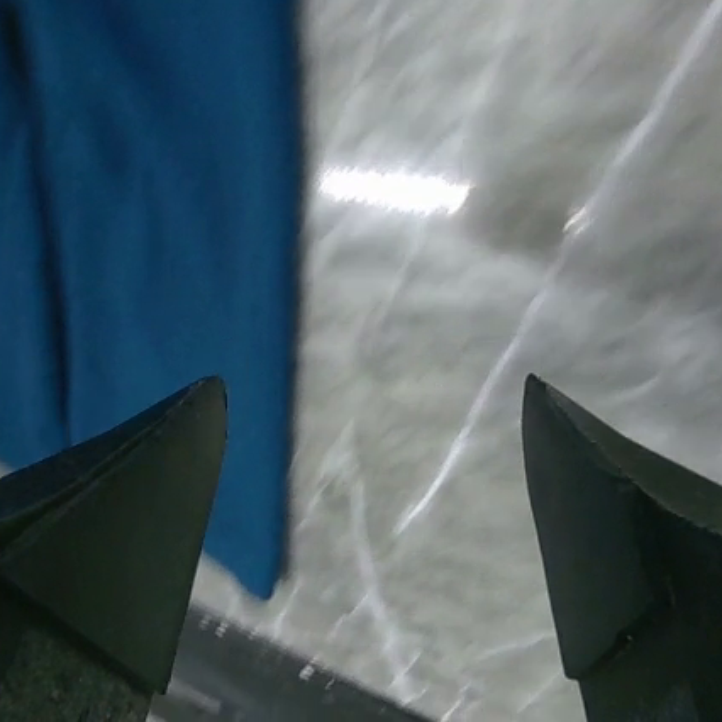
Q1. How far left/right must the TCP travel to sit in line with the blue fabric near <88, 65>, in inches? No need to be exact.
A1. Best guess: 4 inches to the left.

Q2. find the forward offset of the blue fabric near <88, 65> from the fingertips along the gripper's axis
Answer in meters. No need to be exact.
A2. That'd be 0.12 meters.

